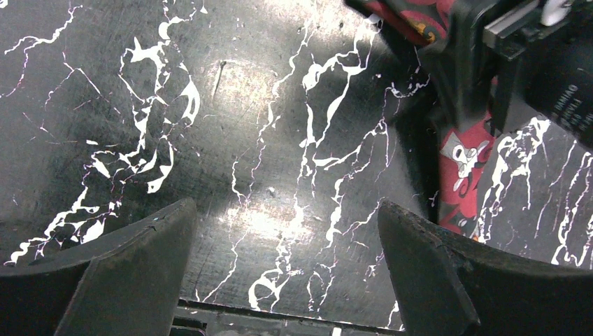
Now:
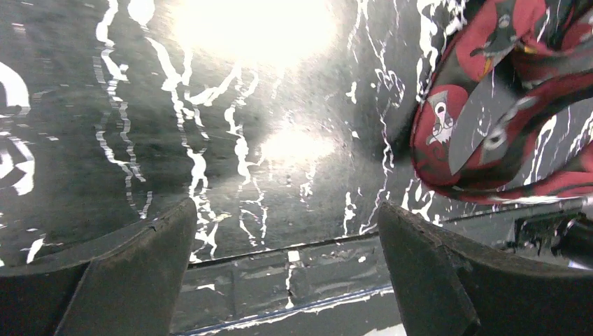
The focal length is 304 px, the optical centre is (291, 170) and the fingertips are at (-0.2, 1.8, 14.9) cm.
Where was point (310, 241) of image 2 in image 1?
[356, 323]
